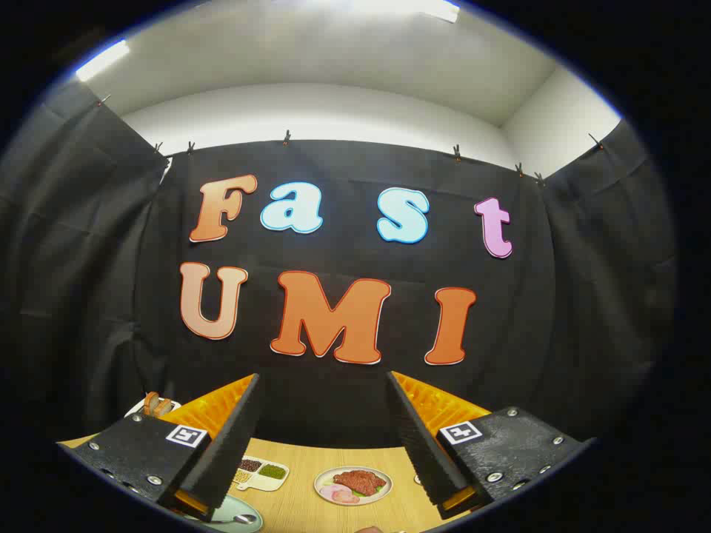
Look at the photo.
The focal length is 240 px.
**For pixel 172,145 and pixel 202,329, which is farther from the camera?**
Pixel 172,145

**For pixel 455,377 and pixel 392,143, which is farther from the camera?**
Pixel 392,143

**If I'm looking through this camera, how far away is pixel 449,385 in centimetres? No need to be exact.**
~72 centimeters

**Between pixel 455,377 and pixel 449,385, what's the distance in centimetres? No need to be exact.**
~4 centimeters

**Report the depth value at pixel 528,249. I need it in centimetres. No need to be exact.**
~82 centimeters

**If I'm looking through this camera, how far away is pixel 467,380 in centimetres? No need to be exact.**
~72 centimeters

**Find the distance between pixel 528,249 and pixel 202,329. I need it in centimetres. No need to be exact.**
~134 centimeters

